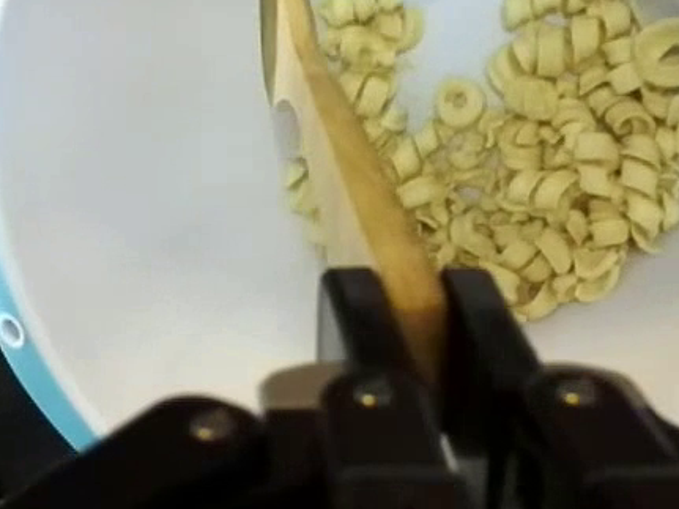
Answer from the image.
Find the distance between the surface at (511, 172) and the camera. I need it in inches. Approximately 19.0 in.
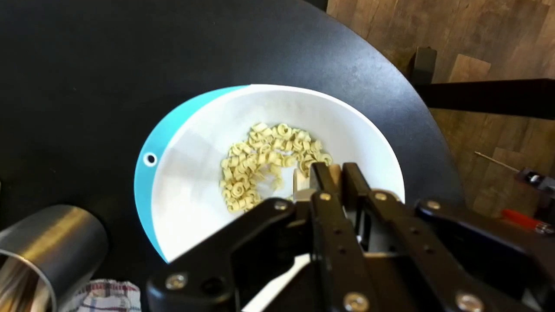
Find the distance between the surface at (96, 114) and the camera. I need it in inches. Approximately 19.0 in.
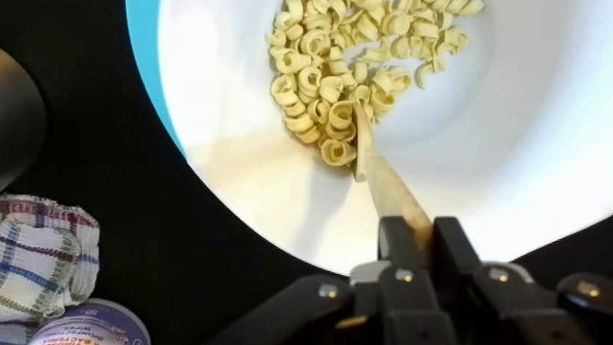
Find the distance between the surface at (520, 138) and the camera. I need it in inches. Approximately 15.0 in.
